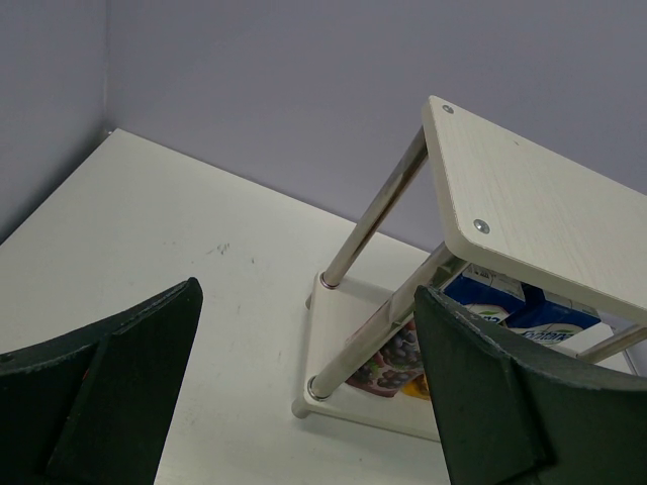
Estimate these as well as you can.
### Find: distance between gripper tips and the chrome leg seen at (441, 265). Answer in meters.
I'd put it at 0.160 meters.

